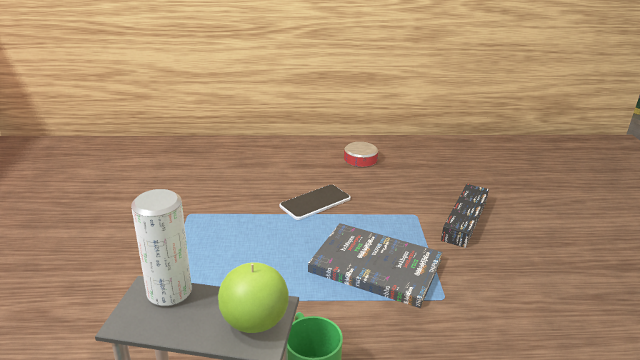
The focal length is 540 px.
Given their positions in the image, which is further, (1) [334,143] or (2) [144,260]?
(1) [334,143]

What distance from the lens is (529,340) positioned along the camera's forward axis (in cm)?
85.9

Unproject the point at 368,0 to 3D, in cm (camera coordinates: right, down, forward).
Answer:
(12.3, -45.7, 137.6)

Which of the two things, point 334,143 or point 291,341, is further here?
point 334,143

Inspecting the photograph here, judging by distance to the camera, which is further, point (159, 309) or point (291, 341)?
point (291, 341)

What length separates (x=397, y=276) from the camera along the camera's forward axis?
0.955 m

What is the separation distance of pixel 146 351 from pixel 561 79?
129.1 centimetres

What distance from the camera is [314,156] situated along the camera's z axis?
1.398m

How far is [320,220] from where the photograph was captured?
44.82 inches

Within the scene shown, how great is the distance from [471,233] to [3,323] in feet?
2.808

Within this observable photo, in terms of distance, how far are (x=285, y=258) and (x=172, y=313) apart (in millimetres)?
408

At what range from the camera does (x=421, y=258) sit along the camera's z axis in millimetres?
1002

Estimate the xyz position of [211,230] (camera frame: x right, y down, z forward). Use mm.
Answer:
(-220, 102, 1097)

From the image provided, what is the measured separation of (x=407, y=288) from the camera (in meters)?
0.926

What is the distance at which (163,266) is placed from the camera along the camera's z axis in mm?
604

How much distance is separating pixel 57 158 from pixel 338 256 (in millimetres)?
795

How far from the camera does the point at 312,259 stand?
38.95 inches
